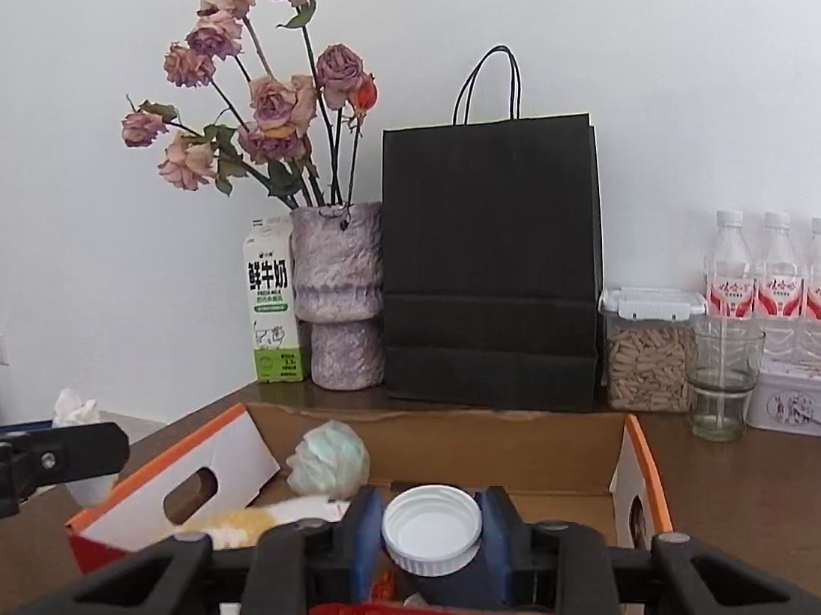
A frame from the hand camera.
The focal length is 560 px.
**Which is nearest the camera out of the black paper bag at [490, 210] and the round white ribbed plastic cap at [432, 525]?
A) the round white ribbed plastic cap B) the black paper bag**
A

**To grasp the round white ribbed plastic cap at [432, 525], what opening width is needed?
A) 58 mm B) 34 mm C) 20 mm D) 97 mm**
C

